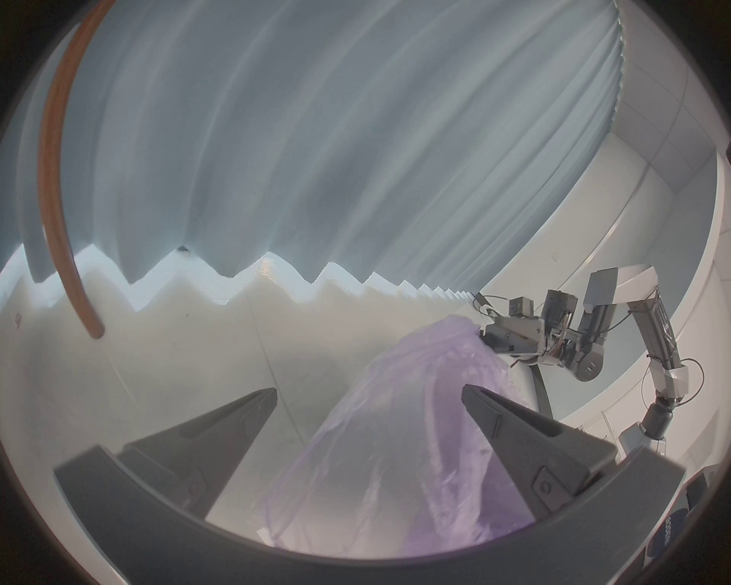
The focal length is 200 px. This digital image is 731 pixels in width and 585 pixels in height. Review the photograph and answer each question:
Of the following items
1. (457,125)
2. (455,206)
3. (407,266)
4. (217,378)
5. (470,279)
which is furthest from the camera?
(470,279)

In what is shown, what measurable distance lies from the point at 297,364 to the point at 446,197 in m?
0.63

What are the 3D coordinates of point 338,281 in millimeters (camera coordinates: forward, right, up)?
(638, -88, 38)

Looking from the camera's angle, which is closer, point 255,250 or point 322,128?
point 322,128

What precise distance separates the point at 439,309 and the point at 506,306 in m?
1.39

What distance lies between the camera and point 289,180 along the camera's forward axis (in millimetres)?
312

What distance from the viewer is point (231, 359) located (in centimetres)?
27.2

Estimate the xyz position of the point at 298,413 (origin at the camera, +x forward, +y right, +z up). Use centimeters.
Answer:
(28.0, -10.8, -19.3)

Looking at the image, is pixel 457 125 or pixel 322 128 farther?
pixel 457 125

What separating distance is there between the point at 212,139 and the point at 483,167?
714 mm

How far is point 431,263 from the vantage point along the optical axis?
0.86m

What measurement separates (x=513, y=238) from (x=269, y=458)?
69.55 inches

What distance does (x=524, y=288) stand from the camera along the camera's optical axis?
1.76 metres

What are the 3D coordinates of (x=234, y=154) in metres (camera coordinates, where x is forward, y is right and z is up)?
(0.216, -0.188, 0.200)

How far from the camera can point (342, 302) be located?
57.5 cm

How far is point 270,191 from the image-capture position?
270 millimetres

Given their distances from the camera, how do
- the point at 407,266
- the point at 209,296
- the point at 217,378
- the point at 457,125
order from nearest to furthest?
the point at 217,378 < the point at 209,296 < the point at 457,125 < the point at 407,266

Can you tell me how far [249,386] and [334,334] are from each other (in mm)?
230

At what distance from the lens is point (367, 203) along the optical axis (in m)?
0.38

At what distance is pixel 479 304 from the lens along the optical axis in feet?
6.67

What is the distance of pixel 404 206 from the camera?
20.57 inches

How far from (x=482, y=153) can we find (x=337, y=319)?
654 millimetres
